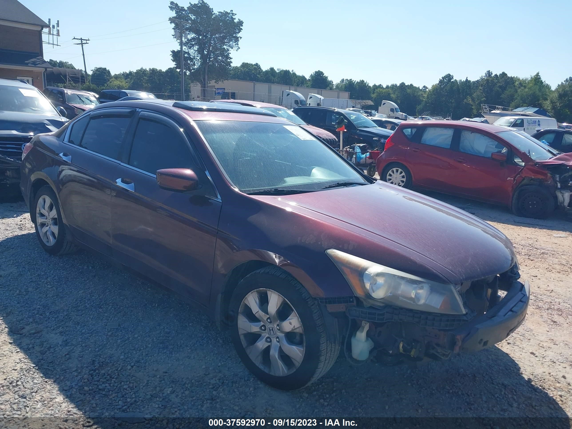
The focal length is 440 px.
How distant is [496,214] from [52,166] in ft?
24.4

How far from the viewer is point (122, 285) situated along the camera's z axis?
432 cm

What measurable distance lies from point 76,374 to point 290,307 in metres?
1.51

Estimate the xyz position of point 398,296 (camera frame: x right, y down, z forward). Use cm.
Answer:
(62, 45, 246)

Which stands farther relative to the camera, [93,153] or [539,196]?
[539,196]

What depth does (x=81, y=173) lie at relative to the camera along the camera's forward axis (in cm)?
422

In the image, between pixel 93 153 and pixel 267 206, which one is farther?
pixel 93 153

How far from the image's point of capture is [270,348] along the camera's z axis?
283 centimetres

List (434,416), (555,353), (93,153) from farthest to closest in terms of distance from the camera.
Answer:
1. (93,153)
2. (555,353)
3. (434,416)

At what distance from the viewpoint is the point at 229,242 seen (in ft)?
9.73

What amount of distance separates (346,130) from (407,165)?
560 centimetres

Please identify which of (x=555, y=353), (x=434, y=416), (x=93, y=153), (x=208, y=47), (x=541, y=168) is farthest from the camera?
(x=208, y=47)

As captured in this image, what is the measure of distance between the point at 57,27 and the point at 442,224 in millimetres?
51207

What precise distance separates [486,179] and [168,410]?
24.9ft

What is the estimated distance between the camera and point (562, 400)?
2920 mm

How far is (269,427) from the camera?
2.54 meters

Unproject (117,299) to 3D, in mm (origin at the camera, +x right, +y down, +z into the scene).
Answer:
(-1530, 771, 4035)

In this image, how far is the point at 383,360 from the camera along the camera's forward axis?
260 cm

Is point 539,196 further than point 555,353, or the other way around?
point 539,196

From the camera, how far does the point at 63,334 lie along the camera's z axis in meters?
3.41

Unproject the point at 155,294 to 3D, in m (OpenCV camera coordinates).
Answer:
(-1.23, 0.75, 4.17)

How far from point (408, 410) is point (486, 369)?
86 centimetres

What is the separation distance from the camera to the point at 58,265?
15.4 feet
